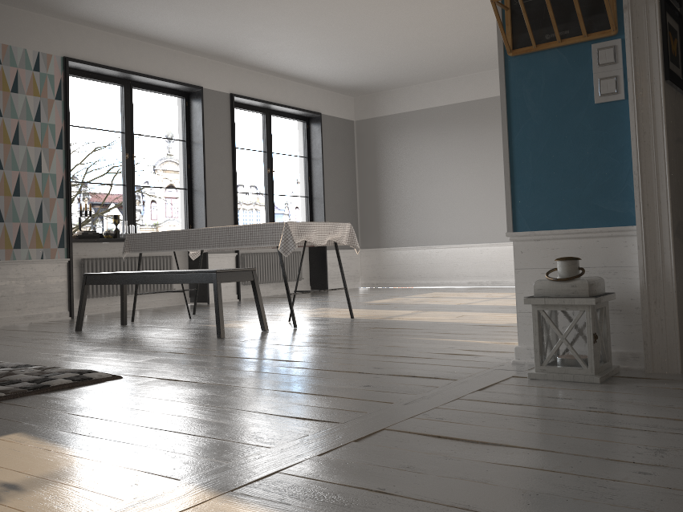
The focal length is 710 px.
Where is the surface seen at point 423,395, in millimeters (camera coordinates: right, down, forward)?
(299, 507, 2614)

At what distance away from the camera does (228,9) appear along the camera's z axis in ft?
22.8

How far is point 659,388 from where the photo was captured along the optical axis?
2.56 m

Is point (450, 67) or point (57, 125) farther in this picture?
point (450, 67)

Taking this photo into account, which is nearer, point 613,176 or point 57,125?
point 613,176

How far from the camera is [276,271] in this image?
983cm

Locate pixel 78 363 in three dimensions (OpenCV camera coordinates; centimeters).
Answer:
(-140, 57, 385)

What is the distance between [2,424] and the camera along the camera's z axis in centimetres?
246

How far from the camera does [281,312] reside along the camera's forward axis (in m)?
6.76

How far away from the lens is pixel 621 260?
2.95 metres

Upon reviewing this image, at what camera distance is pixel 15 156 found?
6.72 meters

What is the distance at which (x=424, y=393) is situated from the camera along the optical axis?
2.64 m

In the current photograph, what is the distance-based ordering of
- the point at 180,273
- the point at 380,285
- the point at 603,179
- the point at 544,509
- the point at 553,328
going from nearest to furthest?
the point at 544,509, the point at 553,328, the point at 603,179, the point at 180,273, the point at 380,285

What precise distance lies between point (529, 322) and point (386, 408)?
3.47ft

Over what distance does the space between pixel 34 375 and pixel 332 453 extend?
78.0 inches

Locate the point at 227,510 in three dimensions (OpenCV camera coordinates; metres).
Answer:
(-0.24, 0.53, 1.53)

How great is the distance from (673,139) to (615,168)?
260mm

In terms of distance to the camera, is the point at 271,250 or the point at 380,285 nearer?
the point at 271,250

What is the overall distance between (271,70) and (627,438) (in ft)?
26.7

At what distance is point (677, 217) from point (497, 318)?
2.55 m

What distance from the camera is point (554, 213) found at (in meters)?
3.11

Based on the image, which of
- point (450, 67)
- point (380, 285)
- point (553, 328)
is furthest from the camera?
point (380, 285)

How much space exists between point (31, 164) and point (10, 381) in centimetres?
418
